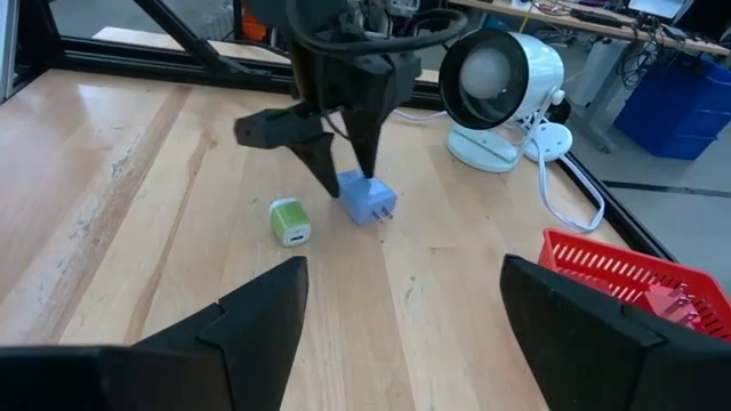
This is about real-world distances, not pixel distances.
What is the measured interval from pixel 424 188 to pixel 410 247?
98mm

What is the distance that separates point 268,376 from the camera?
0.077m

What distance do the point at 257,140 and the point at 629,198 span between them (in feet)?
8.117

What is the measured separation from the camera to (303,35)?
269 millimetres

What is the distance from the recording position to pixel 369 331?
28.0 centimetres

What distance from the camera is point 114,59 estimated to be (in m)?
0.498

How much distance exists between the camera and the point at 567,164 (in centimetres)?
51.6

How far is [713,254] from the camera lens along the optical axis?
1.875 m

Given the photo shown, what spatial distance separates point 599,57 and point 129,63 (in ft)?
10.325

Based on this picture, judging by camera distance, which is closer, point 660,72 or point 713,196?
point 713,196

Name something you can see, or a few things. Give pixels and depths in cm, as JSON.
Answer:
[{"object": "green block", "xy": [289, 220], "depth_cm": 31.8}, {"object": "adapter", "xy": [368, 202], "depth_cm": 35.4}]

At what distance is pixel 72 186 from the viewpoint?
1.097ft

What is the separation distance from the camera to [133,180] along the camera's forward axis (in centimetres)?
35.5

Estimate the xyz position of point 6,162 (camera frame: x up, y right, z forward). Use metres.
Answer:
(0.040, -0.339, 0.342)

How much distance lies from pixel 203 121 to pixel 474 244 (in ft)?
1.151

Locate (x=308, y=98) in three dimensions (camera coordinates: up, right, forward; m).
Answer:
(0.088, -0.048, 0.301)

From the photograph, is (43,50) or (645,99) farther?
(645,99)

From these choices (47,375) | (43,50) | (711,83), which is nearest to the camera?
(47,375)
